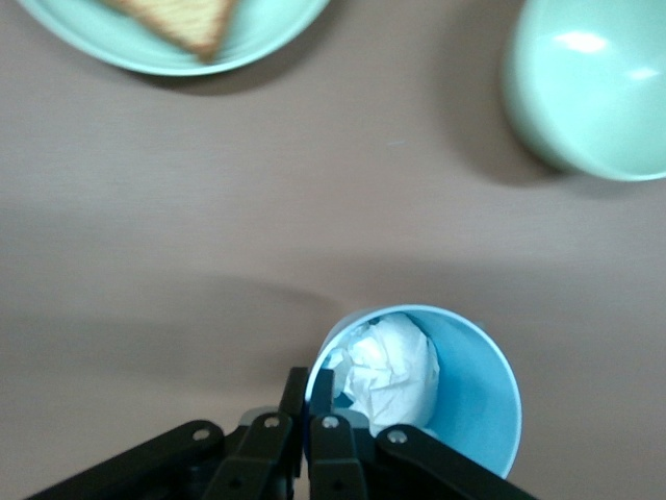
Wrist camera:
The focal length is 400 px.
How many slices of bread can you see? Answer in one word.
One
depth of the spot at <451, 263>
[millimeters]
About 267 millimetres.
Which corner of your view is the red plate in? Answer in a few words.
The plate is mint green, at top left.
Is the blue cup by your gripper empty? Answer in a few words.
No, something white and crumpled is inside.
How far are the cup at pixel <457, 386> and the spot at <312, 158> from each other? [millimeters]
About 157 millimetres.
If I'm looking through this camera, how far away is the cup at pixel <457, 386>? [millimeters]
About 176 millimetres.
